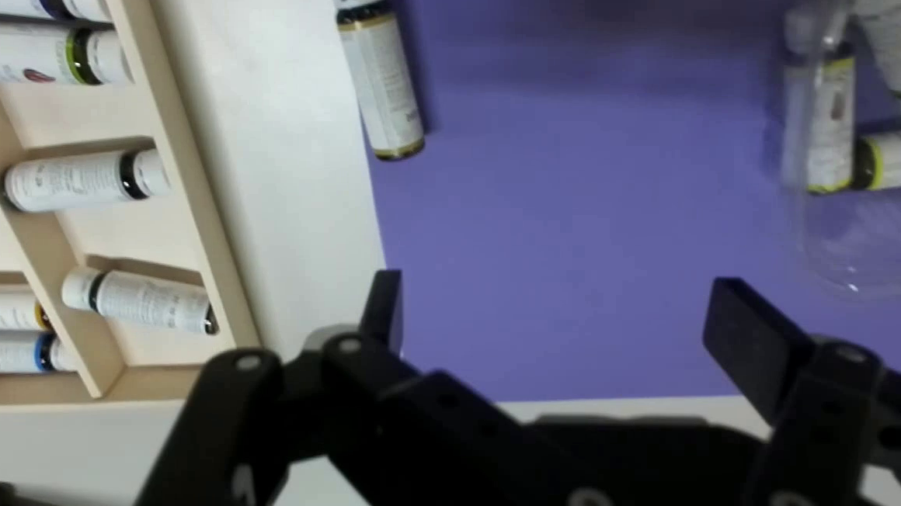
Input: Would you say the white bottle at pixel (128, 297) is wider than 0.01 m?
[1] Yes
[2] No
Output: 1
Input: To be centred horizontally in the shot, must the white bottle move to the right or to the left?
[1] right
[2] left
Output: 1
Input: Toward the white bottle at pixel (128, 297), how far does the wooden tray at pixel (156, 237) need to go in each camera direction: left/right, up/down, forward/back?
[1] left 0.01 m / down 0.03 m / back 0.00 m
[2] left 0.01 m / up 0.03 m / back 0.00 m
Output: 1
